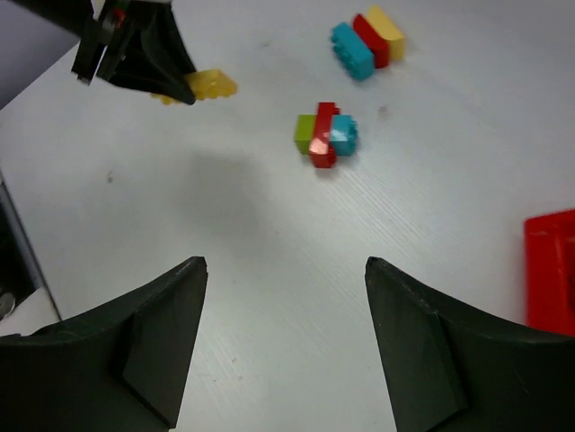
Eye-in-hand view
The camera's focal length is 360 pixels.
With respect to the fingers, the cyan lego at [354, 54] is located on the right.
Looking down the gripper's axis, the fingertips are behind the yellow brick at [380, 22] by 33.8 centimetres.
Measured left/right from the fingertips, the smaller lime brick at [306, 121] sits 2.2 centimetres to the right.
